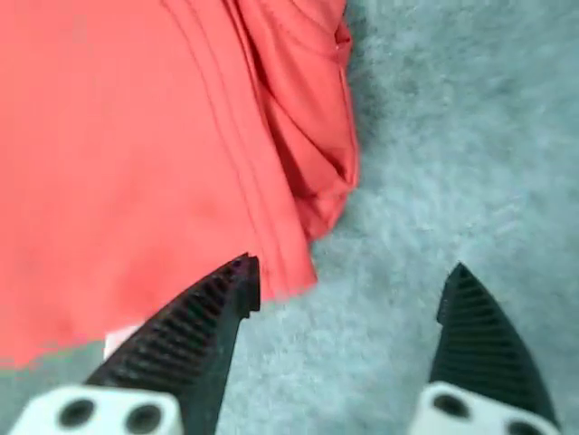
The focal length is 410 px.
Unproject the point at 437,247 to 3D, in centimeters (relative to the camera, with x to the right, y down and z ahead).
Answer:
(6.3, 1.5, 16.8)

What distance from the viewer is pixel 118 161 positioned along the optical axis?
0.173 metres

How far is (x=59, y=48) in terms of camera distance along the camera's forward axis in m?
0.162

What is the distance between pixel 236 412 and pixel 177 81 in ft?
0.520

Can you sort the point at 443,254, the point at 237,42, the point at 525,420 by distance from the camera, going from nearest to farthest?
1. the point at 525,420
2. the point at 237,42
3. the point at 443,254

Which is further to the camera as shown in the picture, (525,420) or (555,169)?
(555,169)

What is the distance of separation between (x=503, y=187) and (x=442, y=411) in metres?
0.111

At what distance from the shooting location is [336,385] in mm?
194

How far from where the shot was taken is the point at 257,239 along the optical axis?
16.9 centimetres

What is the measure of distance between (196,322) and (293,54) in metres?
0.093

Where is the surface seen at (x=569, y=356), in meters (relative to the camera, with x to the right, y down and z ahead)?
(0.123, 0.062, 0.177)

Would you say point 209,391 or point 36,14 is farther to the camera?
point 36,14

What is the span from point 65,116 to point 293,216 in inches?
4.08

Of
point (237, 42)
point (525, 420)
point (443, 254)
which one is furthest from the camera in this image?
point (443, 254)

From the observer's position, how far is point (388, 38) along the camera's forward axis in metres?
0.147

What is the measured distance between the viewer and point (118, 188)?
177mm

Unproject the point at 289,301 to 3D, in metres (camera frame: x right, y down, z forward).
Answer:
(0.002, 0.040, 0.183)

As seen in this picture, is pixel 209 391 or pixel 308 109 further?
pixel 308 109

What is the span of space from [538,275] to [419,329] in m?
0.053

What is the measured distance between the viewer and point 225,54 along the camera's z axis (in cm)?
14.4

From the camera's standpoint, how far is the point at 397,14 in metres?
0.145

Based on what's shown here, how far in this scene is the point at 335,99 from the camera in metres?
0.144

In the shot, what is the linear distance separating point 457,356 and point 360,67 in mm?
105
